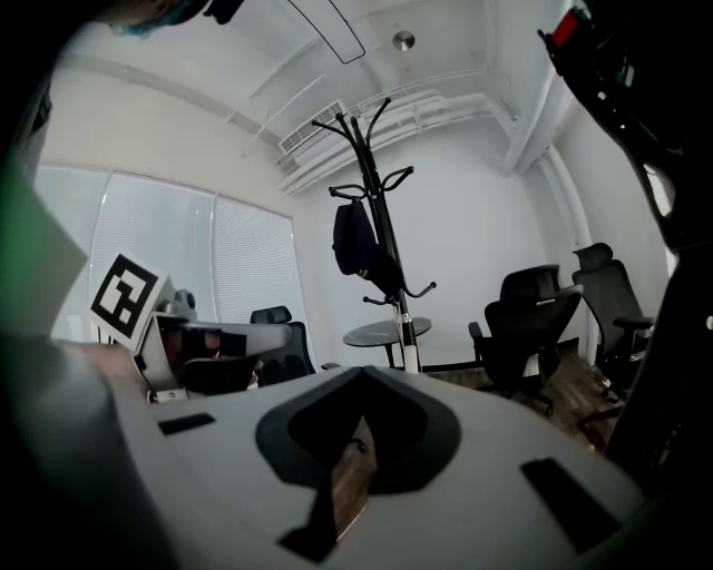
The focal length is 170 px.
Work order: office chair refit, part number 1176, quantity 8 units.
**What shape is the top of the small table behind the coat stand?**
The tabletop is round.

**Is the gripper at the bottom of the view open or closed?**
It looks open.

**Quick one: how much further out is the spot at column 481, row 161 than the spot at column 388, row 231? Tell me briefly.**
by 0.90 m

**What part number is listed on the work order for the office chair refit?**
Part number 1176

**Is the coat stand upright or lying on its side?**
The coat stand is upright.

